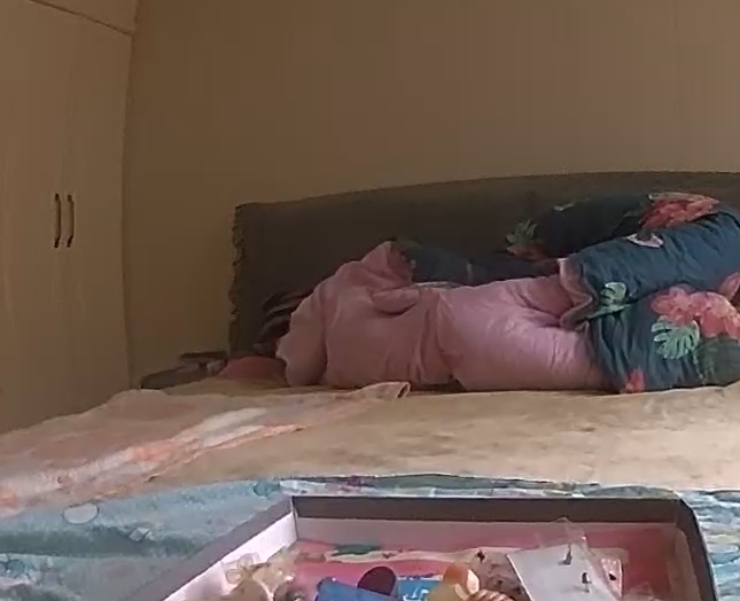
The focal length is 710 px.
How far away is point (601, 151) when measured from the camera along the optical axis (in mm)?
2357

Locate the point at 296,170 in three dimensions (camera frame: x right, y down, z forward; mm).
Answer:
(-311, -525, 2812)

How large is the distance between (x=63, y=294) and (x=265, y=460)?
2307 mm

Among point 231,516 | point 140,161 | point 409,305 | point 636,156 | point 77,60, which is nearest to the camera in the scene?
point 231,516

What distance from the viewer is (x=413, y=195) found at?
2471mm

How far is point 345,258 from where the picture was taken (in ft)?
8.118

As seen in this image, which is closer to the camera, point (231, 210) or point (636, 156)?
point (636, 156)

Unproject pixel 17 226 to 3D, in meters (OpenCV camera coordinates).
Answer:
(-1.432, -0.365, 2.581)

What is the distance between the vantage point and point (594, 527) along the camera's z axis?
456mm

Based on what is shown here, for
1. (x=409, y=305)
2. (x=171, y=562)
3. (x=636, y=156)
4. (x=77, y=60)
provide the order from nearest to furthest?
1. (x=171, y=562)
2. (x=409, y=305)
3. (x=636, y=156)
4. (x=77, y=60)

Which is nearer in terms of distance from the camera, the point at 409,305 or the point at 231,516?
the point at 231,516

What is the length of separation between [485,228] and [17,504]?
1790mm

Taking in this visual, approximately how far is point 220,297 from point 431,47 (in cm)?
128.8

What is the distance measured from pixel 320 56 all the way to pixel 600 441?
93.31 inches

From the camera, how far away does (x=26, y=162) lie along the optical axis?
8.626 ft

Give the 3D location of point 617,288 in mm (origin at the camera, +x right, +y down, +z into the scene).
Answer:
(499, -33, 1378)

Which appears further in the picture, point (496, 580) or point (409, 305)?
point (409, 305)

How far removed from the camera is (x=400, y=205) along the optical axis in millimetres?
2446

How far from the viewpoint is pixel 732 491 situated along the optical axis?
54.8 centimetres

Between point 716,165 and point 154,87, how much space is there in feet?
8.035

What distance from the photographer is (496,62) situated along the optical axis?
252.7cm

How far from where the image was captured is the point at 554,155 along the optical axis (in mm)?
2421

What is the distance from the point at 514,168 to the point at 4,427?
2122mm
